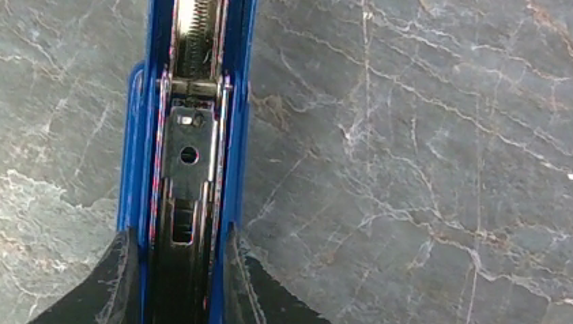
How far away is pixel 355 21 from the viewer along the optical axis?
8.42 inches

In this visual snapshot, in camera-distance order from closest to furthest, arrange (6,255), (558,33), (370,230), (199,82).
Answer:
(199,82)
(6,255)
(370,230)
(558,33)

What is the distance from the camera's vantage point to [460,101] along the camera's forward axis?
0.216 m

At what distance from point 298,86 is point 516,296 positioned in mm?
100

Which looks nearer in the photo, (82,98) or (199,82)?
(199,82)

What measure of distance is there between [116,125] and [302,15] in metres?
0.076

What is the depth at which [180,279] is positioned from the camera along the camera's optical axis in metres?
0.105

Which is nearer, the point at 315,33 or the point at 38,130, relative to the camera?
the point at 38,130

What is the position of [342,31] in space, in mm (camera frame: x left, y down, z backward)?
(-18, -45, -212)

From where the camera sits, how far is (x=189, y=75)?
0.135 metres

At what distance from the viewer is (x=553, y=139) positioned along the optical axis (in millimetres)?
219

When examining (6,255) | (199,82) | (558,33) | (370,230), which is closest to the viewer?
(199,82)

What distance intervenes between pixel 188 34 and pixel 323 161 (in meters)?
0.082

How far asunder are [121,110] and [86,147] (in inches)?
0.68

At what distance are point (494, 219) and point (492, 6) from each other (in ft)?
0.249

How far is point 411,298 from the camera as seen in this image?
0.662 feet

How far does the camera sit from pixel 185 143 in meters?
0.133

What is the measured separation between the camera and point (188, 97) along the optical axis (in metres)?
0.134

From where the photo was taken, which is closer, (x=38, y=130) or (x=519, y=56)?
(x=38, y=130)

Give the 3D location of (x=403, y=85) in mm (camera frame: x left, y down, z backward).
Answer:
(-39, -26, -213)

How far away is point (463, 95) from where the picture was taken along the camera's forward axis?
0.709 feet

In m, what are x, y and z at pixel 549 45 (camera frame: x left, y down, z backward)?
(-0.091, -0.041, -0.225)

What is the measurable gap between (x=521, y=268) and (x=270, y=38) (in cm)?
11.5
